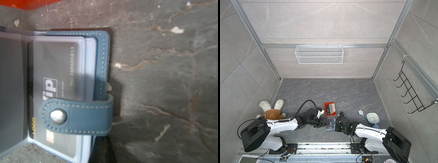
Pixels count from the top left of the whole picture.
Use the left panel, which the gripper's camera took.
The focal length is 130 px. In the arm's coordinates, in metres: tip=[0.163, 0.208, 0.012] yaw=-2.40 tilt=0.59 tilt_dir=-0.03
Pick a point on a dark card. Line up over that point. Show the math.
Dark card: pixel (54, 89)
Spot straight below the gripper: (103, 138)
Error right in the image ≈ -0.039 m
Error up in the image ≈ 0.034 m
Image right, in the arm's axes = (cos(yaw), sin(yaw)) = (cos(-2.40), sin(-2.40)) = (-0.737, -0.675)
Image up, in the arm's axes = (-sin(yaw), cos(yaw)) = (0.675, -0.737)
Move = error right × image right + error up × image up = -0.039 × (-0.737, -0.675) + 0.034 × (0.675, -0.737) = (0.052, 0.001) m
New position = tip + move = (0.163, 0.208) + (0.052, 0.001) = (0.215, 0.209) m
Length of the move = √(0.052² + 0.001²) = 0.052 m
Lined up already (within 0.02 m)? 0.052 ≥ 0.02, so no
